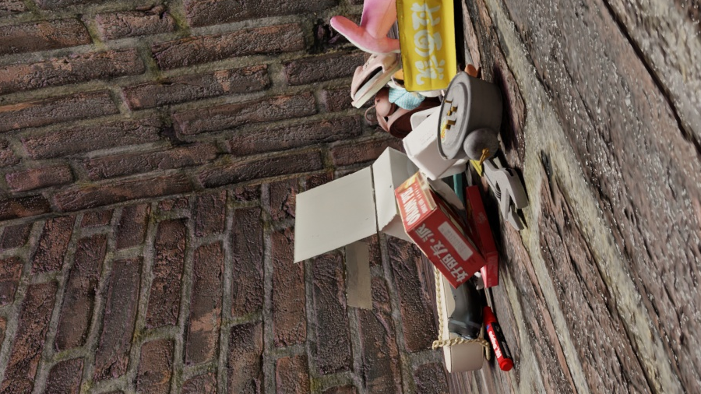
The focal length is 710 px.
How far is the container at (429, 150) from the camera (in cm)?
123.2
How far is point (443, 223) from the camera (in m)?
1.048
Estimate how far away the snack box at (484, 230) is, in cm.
109.5
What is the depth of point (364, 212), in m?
1.198
